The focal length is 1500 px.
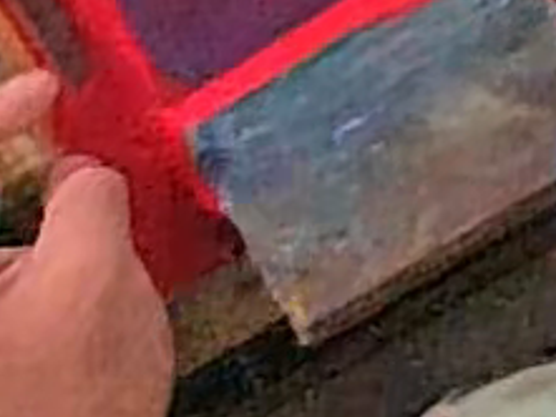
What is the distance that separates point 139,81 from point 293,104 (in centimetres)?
6.1

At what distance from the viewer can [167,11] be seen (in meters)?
0.521

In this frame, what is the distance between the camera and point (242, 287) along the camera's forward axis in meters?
0.495

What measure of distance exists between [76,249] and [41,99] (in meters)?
0.049

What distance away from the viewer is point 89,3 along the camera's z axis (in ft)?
1.690

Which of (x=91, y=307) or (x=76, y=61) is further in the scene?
(x=76, y=61)

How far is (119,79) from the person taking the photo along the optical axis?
52.1 cm

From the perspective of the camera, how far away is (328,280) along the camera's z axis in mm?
455

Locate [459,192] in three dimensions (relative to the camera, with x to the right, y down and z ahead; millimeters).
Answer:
(55, -5, 460)

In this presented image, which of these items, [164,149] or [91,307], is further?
[164,149]

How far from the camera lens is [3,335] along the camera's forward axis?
43.9 cm

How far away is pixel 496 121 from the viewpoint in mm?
468

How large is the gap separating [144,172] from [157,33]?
0.049 m

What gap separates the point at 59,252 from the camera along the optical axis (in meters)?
0.442

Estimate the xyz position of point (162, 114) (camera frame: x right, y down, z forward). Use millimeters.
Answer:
(-41, -33, 525)

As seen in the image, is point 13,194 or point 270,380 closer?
point 13,194

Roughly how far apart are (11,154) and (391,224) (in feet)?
0.396

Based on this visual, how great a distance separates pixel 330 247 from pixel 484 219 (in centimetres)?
4.7

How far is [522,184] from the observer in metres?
0.453

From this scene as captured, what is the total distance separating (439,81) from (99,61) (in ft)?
0.393

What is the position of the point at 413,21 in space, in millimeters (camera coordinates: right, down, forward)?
(45, -62, 498)
